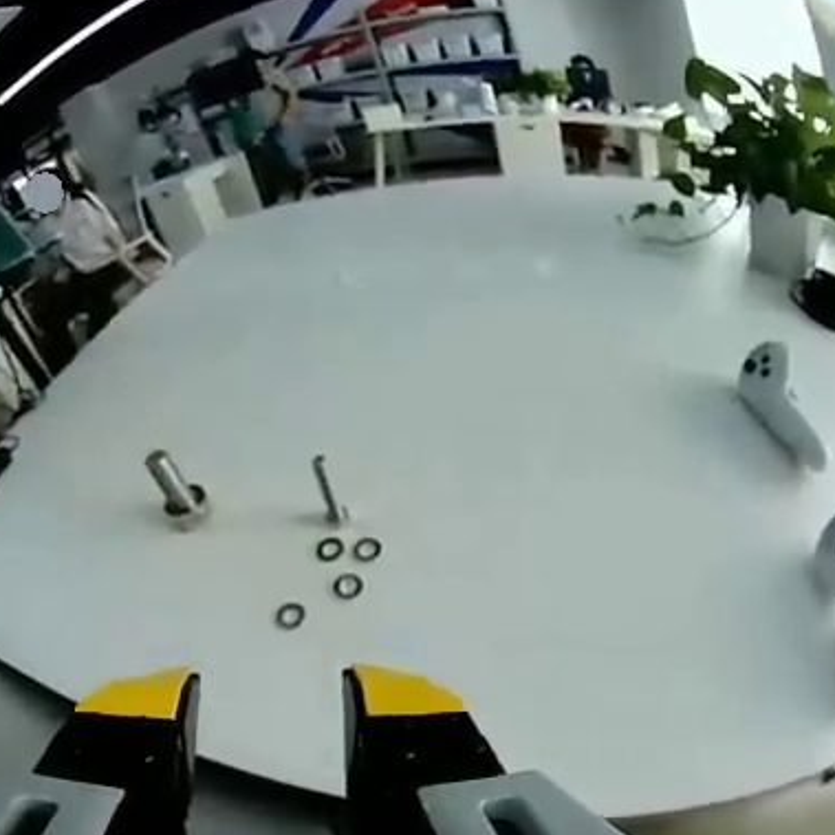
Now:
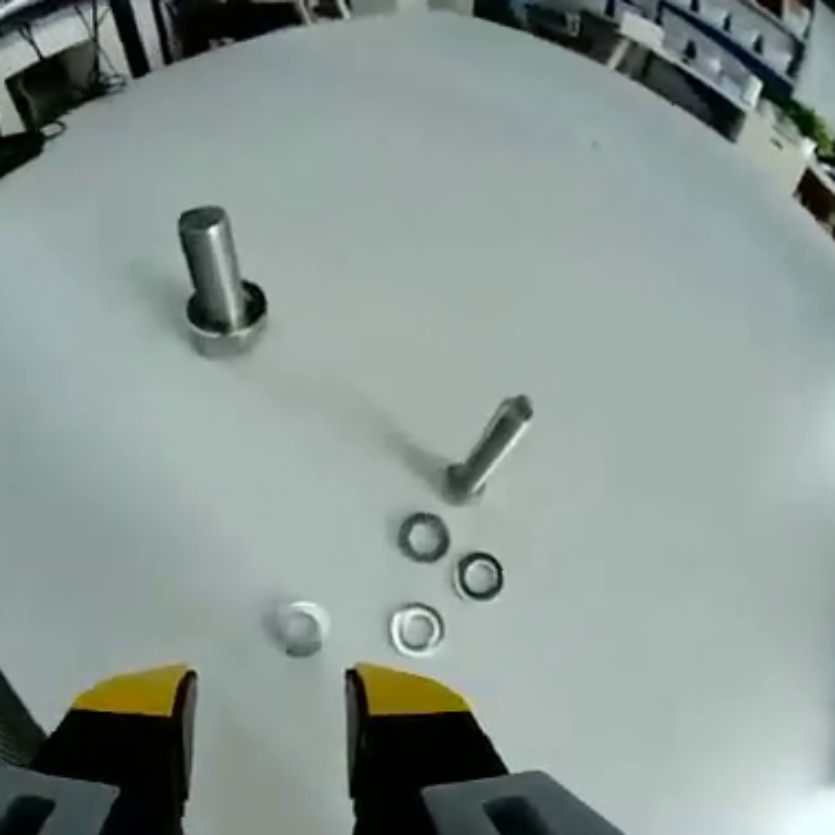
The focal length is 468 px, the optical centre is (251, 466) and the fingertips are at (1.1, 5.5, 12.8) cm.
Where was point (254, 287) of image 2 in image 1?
[193, 483]
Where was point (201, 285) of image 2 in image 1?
[169, 492]
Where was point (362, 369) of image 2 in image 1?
[265, 496]
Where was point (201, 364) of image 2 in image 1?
[183, 534]
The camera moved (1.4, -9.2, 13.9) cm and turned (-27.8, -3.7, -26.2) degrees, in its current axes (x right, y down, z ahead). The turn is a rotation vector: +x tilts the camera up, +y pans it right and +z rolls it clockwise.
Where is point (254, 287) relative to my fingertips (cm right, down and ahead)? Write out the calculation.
Match in image 1: (193, 483)
Lens distortion: too large to triangulate
Estimated depth ≈ 19.3 cm
Right of the camera ≈ 0.1 cm
Down from the camera ≈ -7.8 cm
Offset = (right, down, depth) - fingertips = (0.1, -7.8, 19.3) - (1.1, 5.5, 12.8) = (-1.0, -13.3, 6.5) cm
Would the fingertips close on that exact spot? no
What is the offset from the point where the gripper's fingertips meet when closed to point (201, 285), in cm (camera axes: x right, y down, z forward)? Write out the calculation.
Match in image 1: (169, 492)
Lens distortion: too large to triangulate
Estimated depth ≈ 16.9 cm
Right of the camera ≈ -1.9 cm
Down from the camera ≈ -6.9 cm
Offset = (right, down, depth) - fingertips = (-1.9, -6.9, 16.9) - (1.1, 5.5, 12.8) = (-3.0, -12.4, 4.1) cm
Would the fingertips close on that exact spot? no
